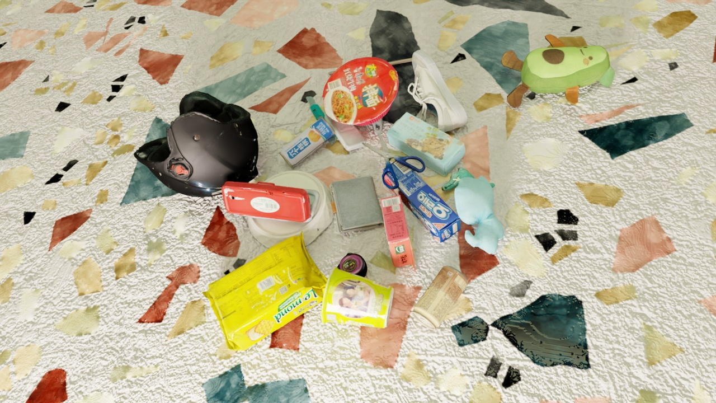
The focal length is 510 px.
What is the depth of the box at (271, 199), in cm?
112.6
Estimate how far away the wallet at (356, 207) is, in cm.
114.2
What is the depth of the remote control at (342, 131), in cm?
126.9
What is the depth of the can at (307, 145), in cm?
124.6
